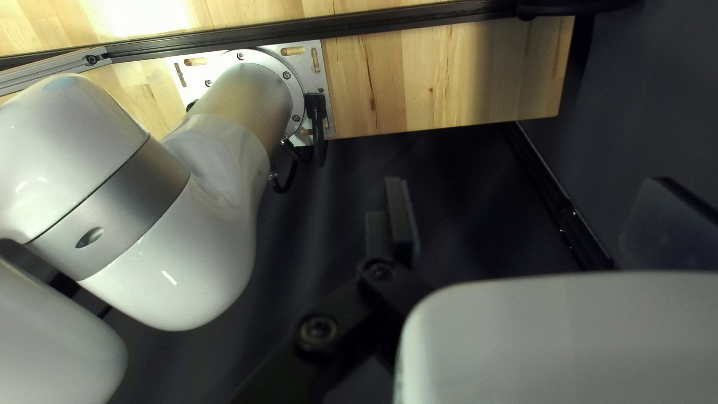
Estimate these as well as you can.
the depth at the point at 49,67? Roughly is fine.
I'd say 42 cm.

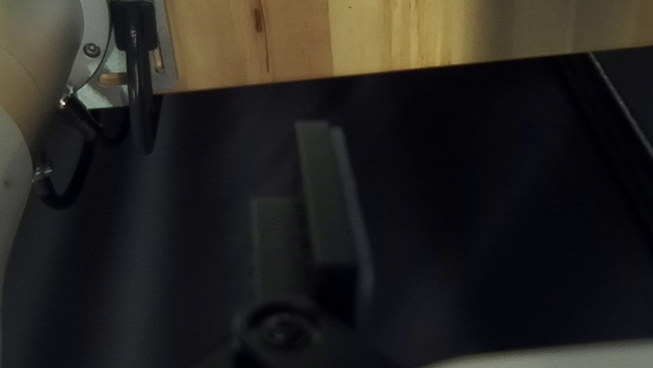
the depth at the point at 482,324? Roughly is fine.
I'd say 68 cm.

